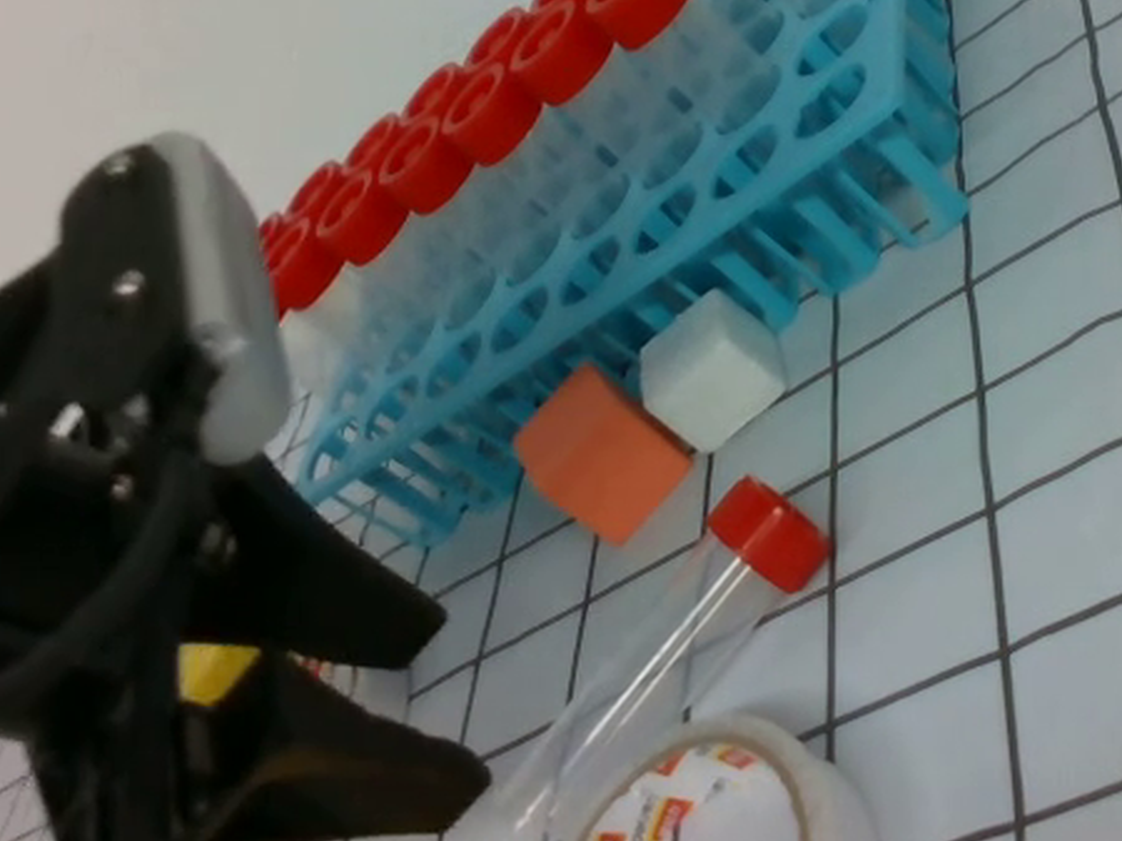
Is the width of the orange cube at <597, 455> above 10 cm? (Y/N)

N.

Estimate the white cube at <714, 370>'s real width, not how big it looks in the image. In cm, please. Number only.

4.2

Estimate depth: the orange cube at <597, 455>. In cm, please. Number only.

44.8

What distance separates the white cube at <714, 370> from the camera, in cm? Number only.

43.9

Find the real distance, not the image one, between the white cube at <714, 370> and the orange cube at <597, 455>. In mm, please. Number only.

44

